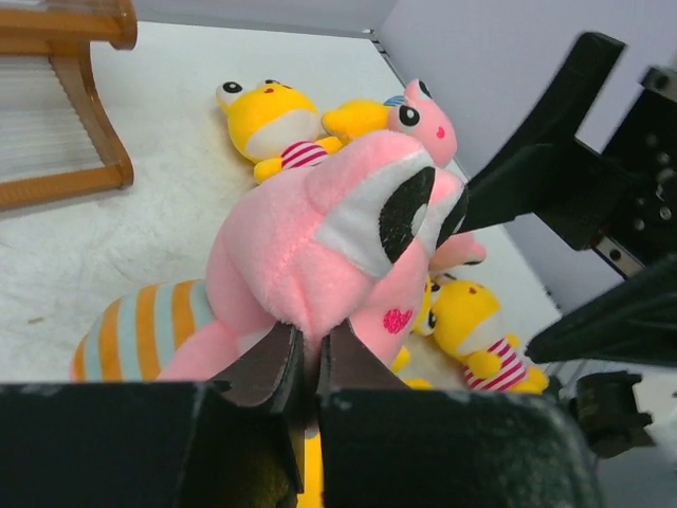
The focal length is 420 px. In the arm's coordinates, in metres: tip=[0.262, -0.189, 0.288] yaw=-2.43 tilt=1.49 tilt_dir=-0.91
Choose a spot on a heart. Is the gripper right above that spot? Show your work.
Heart: pixel (396, 320)
Going straight down, the gripper lands at: (322, 306)
Offset right in the image: about 0.030 m
Offset up in the image: about 0.002 m
Image right, in the arm's axes = (cos(yaw), sin(yaw)) = (cos(-2.43), sin(-2.43)) = (-0.757, -0.653)
Image up, in the arm's axes = (-sin(yaw), cos(yaw)) = (0.653, -0.757)
Move = offset right * image right + offset up * image up = 0.030 * (-0.757, -0.653) + 0.002 * (0.653, -0.757) = (-0.021, -0.021) m
New position = tip + move = (0.262, -0.189) + (-0.021, -0.021) = (0.241, -0.210) m
Distance to move = sqrt((-0.021)^2 + (-0.021)^2) = 0.030 m
Lined up (within 0.02 m)? 0.030 >= 0.02, so no
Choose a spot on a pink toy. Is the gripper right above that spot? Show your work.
Pink toy: pixel (419, 116)
Going straight down, the gripper lands at: (322, 306)
Offset right in the image: about 0.188 m
Offset up in the image: about 0.361 m
Image right, in the arm's axes = (cos(yaw), sin(yaw)) = (cos(-2.43), sin(-2.43)) = (-0.757, -0.653)
Image up, in the arm's axes = (-sin(yaw), cos(yaw)) = (0.653, -0.757)
Move = offset right * image right + offset up * image up = 0.188 * (-0.757, -0.653) + 0.361 * (0.653, -0.757) = (0.093, -0.396) m
New position = tip + move = (0.262, -0.189) + (0.093, -0.396) = (0.355, -0.585) m
Distance to move = sqrt(0.093^2 + (-0.396)^2) = 0.407 m
Lined up (within 0.02 m)? 0.407 >= 0.02, so no
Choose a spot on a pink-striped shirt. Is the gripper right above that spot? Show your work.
Pink-striped shirt: pixel (299, 153)
Going straight down, the gripper lands at: (322, 306)
Offset right in the image: about 0.072 m, ignoring height (the point only appears left of the landing spot because of the viewpoint)
Offset up in the image: about 0.305 m
Image right, in the arm's axes = (cos(yaw), sin(yaw)) = (cos(-2.43), sin(-2.43)) = (-0.757, -0.653)
Image up, in the arm's axes = (-sin(yaw), cos(yaw)) = (0.653, -0.757)
Move = offset right * image right + offset up * image up = 0.072 * (-0.757, -0.653) + 0.305 * (0.653, -0.757) = (0.145, -0.278) m
New position = tip + move = (0.262, -0.189) + (0.145, -0.278) = (0.407, -0.467) m
Distance to move = sqrt(0.145^2 + (-0.278)^2) = 0.314 m
Lined up (within 0.02 m)? 0.314 >= 0.02, so no
